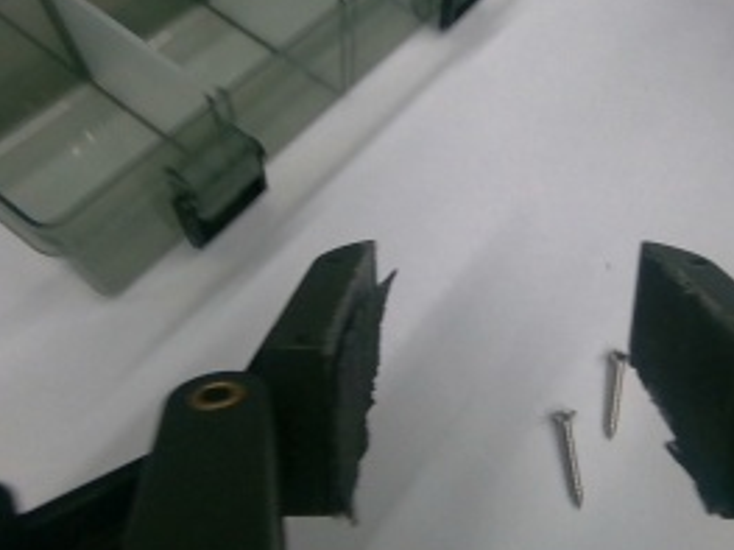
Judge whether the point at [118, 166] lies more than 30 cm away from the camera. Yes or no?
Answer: no
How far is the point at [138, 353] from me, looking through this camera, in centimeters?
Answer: roughly 16.7 cm
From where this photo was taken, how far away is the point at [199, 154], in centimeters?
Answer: roughly 15.1 cm
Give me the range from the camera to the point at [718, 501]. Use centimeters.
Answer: roughly 7.2 cm
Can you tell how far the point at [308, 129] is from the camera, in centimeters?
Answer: roughly 19.8 cm
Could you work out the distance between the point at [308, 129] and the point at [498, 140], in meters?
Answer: roughly 0.063 m
